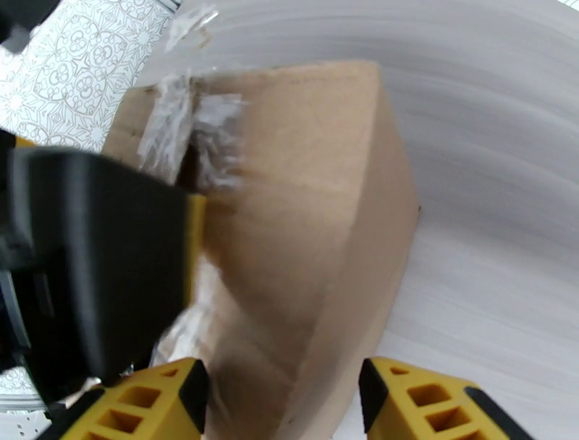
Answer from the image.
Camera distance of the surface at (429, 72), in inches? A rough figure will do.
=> Looks like 9 inches.
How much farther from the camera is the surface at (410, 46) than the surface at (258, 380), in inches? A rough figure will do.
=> I'd say 6 inches.
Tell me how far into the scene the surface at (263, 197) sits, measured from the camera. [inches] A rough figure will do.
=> Estimated at 3 inches.
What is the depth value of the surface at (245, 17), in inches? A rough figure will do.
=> It's 14 inches away.
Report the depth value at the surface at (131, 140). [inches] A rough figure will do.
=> About 5 inches from the camera.
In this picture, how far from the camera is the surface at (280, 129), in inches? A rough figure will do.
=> 3 inches, roughly.
